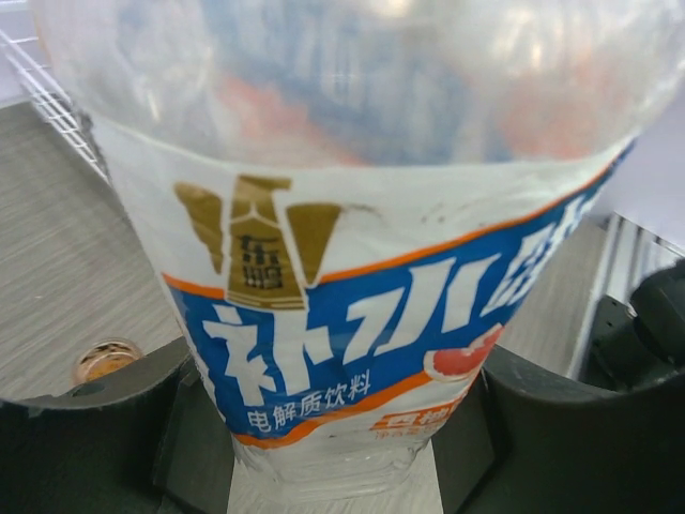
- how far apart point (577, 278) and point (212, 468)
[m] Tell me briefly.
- Roughly 0.558 metres.
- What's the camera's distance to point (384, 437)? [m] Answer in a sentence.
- That's 0.097 metres.
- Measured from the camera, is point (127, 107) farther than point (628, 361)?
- no
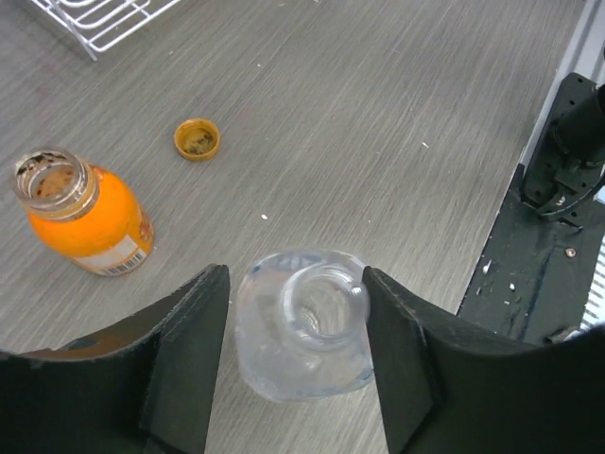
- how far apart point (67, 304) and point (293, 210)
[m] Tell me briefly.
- Roughly 0.197 metres.
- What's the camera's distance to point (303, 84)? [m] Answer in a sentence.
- That's 0.391 metres.
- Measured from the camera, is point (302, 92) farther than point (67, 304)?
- yes
